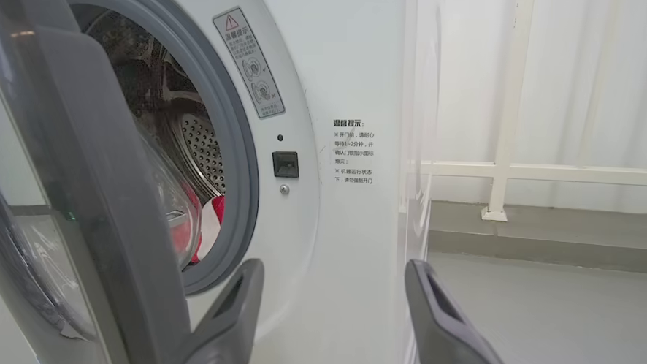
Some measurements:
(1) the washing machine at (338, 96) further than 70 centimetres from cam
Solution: No.
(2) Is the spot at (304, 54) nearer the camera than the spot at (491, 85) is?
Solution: Yes.
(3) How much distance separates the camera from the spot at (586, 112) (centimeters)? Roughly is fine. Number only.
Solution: 111
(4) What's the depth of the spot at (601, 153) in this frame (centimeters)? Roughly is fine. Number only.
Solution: 112
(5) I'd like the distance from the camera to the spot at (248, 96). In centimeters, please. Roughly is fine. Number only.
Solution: 31
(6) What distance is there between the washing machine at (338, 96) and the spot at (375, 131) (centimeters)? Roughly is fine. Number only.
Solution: 4
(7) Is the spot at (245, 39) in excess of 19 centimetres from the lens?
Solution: Yes.
